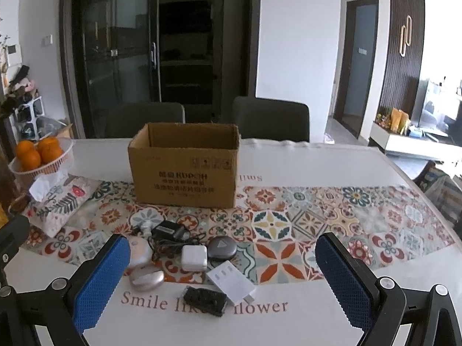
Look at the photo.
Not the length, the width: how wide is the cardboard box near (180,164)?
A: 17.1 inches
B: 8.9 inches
B
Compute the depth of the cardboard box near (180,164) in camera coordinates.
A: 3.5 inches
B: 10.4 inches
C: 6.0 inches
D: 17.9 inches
D
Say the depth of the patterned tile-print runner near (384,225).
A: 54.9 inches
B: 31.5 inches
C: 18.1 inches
C
